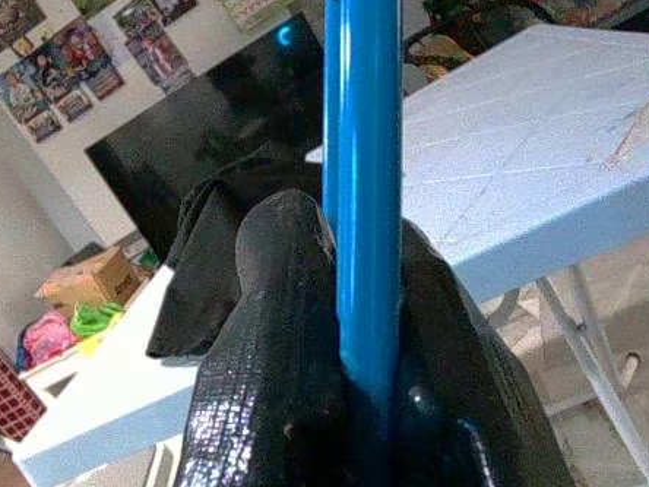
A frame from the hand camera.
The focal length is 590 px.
the point at [395, 87] depth (cm): 6.5
the point at [316, 300] depth value (cm): 6.7
dist the point at [307, 307] to the point at [316, 300] (cm): 0.2
the point at [376, 160] depth (cm): 6.4
Distance (the point at [395, 87], the point at [146, 378]) (cm): 60.2
the point at [524, 209] camera range (cm): 49.3
the point at [146, 378] depth beyond the point at [307, 307] (cm): 54.8
